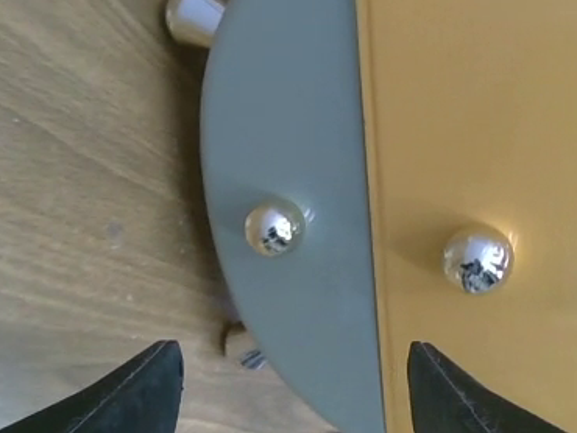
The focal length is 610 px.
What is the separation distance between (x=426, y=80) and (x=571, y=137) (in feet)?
0.152

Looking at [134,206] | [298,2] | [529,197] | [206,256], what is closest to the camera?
[529,197]

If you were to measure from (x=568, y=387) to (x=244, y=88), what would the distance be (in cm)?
15.5

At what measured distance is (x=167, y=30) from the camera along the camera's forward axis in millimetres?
263

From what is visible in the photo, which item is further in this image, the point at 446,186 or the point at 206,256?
the point at 206,256

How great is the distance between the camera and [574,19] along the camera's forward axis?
0.165 m

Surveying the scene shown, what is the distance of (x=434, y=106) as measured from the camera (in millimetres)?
192

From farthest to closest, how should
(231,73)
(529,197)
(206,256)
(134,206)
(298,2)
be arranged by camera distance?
(206,256), (134,206), (231,73), (298,2), (529,197)

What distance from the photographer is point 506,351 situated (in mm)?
204

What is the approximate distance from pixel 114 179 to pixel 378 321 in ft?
0.380

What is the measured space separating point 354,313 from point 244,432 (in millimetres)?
133

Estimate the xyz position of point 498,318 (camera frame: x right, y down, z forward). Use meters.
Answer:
(0.071, 0.035, 0.201)

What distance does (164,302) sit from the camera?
10.62 inches

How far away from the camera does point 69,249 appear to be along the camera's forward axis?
228 millimetres

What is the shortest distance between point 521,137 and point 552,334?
6.5 centimetres

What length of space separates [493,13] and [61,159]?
0.151 m

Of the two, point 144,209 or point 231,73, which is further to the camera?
point 144,209

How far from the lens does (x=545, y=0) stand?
168mm

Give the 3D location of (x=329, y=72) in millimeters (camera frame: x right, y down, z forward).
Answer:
(14, -47, 209)

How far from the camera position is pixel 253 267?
0.255 metres

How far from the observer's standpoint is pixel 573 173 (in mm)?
176

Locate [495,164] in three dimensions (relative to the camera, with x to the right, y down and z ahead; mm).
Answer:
(63, -16, 186)
